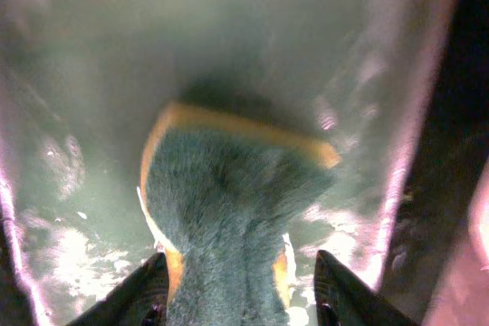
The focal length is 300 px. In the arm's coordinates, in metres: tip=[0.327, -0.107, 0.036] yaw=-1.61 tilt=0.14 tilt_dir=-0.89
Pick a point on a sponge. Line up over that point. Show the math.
Sponge: at (225, 180)
Spot straight below the gripper: (237, 239)
Gap right in the image ≈ -0.004 m
Gap up in the image ≈ 0.022 m
Image right, in the arm's axes = (cos(yaw), sin(yaw)) = (cos(-1.61), sin(-1.61)) = (-0.039, -0.999)
Image up, in the arm's axes = (-sin(yaw), cos(yaw)) = (0.999, -0.039)
Move = gap right × image right + gap up × image up = -0.004 × (-0.039, -0.999) + 0.022 × (0.999, -0.039) = (0.022, 0.003) m
Goal = tip + move = (0.327, -0.107) + (0.022, 0.003) = (0.349, -0.104) m
Distance to move = √(0.022² + 0.003²) = 0.022 m
Lined up to begin with (within 0.02 m)? 0.022 ≥ 0.02, so no
